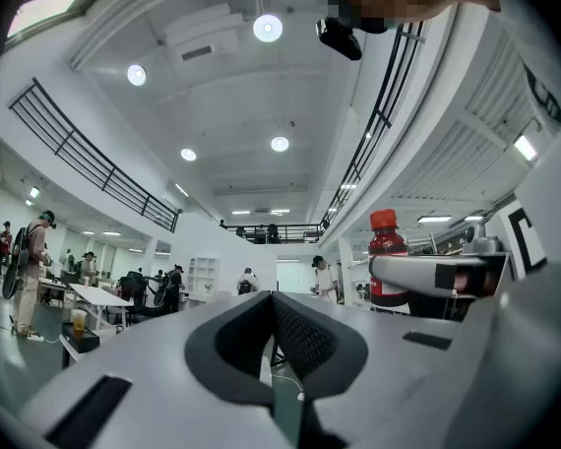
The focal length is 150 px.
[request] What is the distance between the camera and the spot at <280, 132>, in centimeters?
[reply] around 486.5 cm
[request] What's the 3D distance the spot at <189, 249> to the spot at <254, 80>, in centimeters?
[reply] around 573.5 cm
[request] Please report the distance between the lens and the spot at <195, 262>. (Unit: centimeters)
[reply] around 445.7 cm
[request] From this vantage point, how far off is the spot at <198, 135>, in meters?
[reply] around 4.540 m
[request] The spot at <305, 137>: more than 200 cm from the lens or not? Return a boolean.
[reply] true
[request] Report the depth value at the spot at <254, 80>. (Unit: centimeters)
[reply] around 311.0 cm
